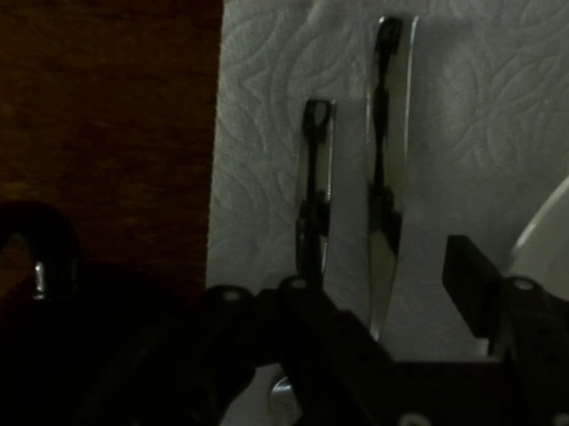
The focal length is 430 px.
Q: From the camera, how far is the handle at (48, 248), in inches?
A: 5.4 in.
Q: Work out how far the spot at pixel (184, 171) is from the camera's viewpoint. Report lengths in inches.
A: 6.1 in.
Q: Taking depth into account, what's the distance between the spot at pixel (511, 194) and the handle at (48, 248), in inches?
A: 6.6 in.
Q: From the camera's point of view, is the spot at pixel (414, 383) or the spot at pixel (511, 194) farther away?
A: The spot at pixel (511, 194).
Q: Length of the straight line joining the spot at pixel (173, 35) and the spot at pixel (414, 383), in inches?
A: 4.7 in.
Q: Check: the spot at pixel (153, 49) nearer than 8.1 in to camera? (Y/N)
A: Y.
